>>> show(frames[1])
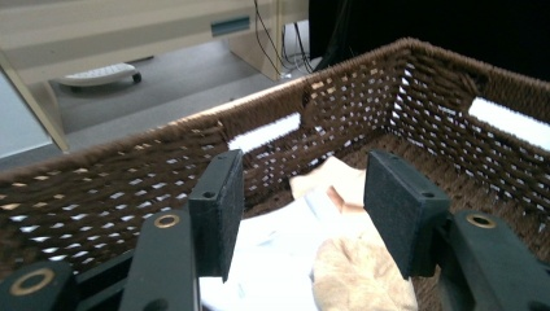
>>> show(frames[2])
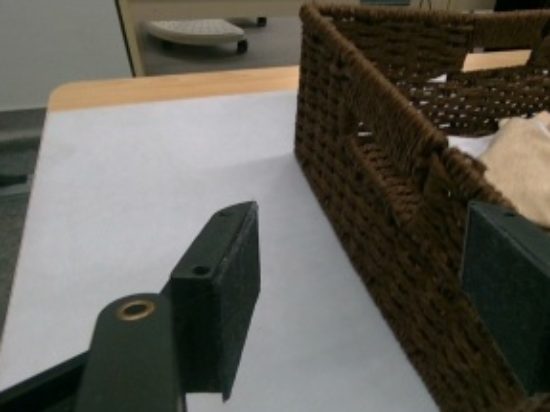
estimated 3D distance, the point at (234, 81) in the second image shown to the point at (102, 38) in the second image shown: 105 cm.
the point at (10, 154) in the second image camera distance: 133 cm.
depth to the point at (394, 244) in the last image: 22 cm.
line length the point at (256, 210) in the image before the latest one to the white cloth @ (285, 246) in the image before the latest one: 7 cm.
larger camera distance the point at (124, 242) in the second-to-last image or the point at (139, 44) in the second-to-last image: The point at (139, 44) in the second-to-last image.
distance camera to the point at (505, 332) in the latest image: 8 cm.
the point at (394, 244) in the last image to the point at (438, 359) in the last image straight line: 6 cm.
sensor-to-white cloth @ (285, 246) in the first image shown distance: 21 cm.
